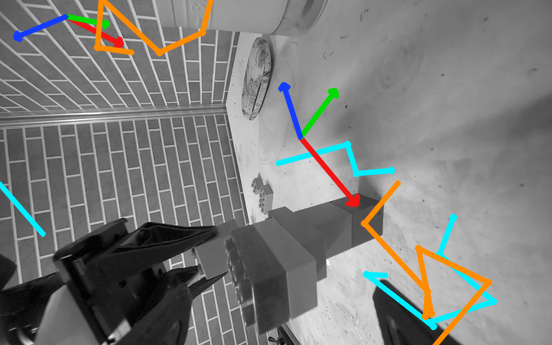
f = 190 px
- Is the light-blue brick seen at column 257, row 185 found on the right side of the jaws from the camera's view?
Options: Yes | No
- No
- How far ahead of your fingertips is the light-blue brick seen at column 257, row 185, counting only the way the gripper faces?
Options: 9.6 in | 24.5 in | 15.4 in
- 15.4 in
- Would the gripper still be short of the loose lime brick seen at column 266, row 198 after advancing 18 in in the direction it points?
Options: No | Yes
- No
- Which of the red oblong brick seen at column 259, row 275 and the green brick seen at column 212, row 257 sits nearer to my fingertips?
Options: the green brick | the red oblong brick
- the red oblong brick
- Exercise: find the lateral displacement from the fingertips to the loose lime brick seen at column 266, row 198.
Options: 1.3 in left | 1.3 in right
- 1.3 in left
